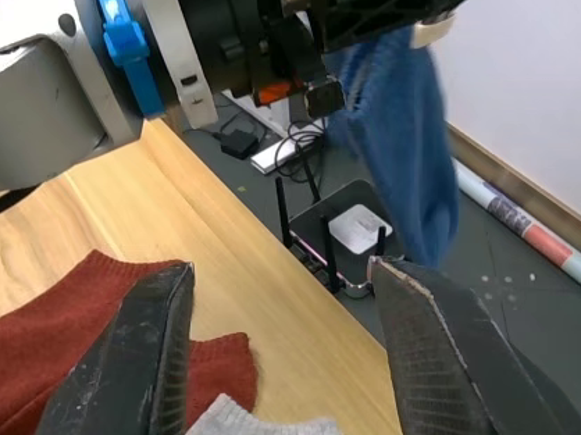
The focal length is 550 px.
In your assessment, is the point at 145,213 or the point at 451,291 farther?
the point at 145,213

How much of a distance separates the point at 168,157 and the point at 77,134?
0.296 metres

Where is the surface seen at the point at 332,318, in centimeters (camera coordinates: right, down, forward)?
(2.7, 6.6, 35.7)

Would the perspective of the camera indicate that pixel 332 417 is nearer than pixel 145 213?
Yes

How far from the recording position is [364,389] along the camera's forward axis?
1.062 ft

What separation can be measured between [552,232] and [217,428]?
105.5 cm

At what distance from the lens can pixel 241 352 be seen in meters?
0.331

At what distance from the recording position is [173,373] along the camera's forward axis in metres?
0.071

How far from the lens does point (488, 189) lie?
1.252 meters

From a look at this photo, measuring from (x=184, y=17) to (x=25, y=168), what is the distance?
2.92 inches

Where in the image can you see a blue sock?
(403, 138)

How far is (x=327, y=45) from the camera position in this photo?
0.617ft

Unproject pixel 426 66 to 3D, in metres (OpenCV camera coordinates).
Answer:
(0.062, -0.070, 0.254)

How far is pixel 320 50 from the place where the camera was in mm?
190

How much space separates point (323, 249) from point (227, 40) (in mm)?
917

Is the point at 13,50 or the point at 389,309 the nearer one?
the point at 389,309

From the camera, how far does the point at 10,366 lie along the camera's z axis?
0.326 meters

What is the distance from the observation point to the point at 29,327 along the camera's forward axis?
1.111 ft
